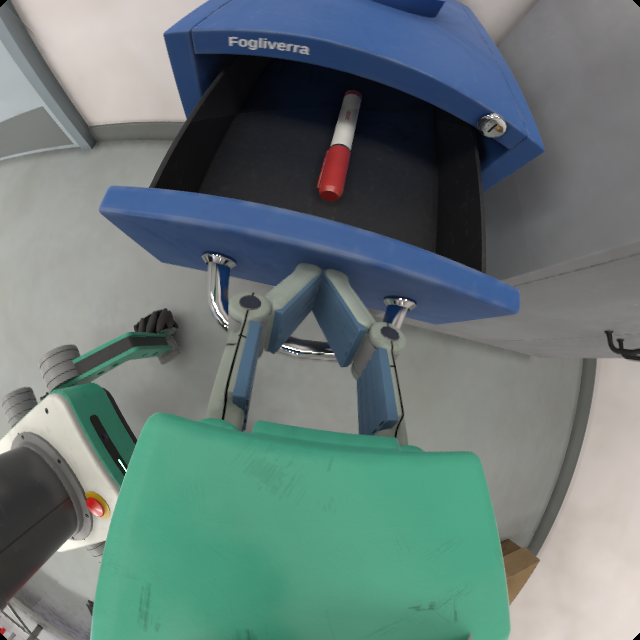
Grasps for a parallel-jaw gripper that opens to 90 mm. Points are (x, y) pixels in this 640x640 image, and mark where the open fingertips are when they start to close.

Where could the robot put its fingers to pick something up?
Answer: [[320, 134], [362, 146]]

